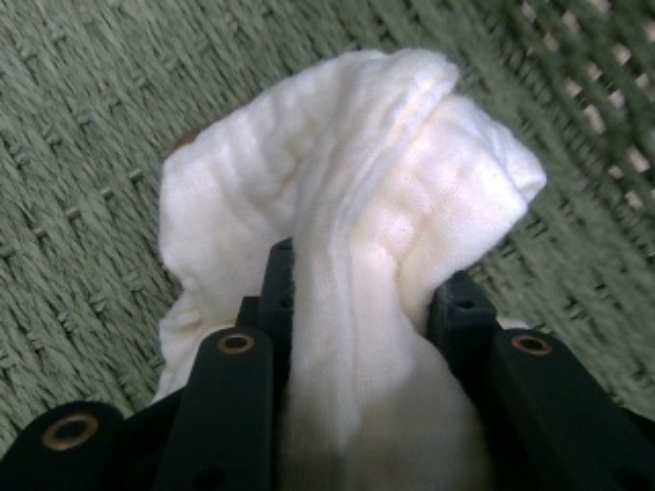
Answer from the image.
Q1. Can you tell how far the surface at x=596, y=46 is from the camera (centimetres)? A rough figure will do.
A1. ~11 cm

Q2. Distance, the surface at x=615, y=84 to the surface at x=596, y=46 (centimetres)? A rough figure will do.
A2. ~1 cm

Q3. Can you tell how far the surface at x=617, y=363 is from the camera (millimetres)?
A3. ~134 mm

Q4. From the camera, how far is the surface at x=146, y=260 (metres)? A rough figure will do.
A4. ~0.13 m

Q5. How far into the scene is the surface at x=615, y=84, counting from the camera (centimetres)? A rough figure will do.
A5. ~11 cm

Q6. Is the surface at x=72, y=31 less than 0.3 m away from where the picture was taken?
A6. yep

